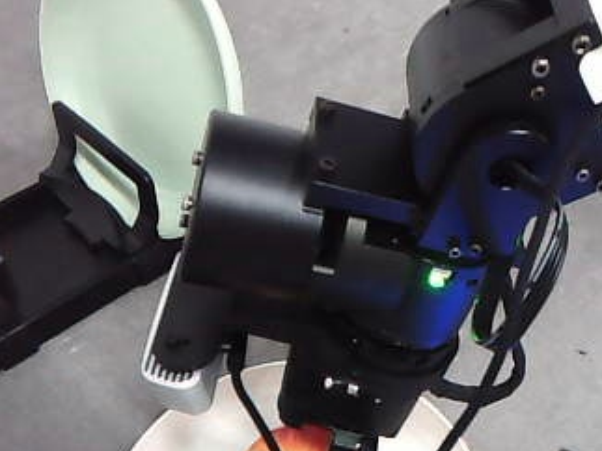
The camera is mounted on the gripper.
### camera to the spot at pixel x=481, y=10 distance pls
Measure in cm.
26.6 cm

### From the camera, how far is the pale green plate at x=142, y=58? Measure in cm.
59.4 cm

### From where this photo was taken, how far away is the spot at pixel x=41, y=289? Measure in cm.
57.8 cm

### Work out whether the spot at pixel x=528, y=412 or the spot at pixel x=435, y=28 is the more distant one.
the spot at pixel x=528, y=412

